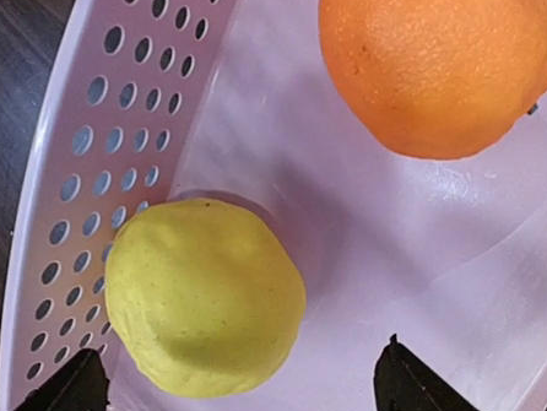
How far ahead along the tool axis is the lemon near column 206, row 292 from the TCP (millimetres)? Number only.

25

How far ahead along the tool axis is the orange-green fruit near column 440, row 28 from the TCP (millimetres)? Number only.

25

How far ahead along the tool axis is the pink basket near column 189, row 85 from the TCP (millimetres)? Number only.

95

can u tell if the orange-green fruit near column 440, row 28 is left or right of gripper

right

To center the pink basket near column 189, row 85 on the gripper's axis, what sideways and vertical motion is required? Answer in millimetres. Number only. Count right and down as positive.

[-20, -45]

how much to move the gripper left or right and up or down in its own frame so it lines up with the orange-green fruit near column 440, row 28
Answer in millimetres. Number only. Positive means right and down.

[45, -78]

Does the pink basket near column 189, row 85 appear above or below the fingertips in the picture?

above

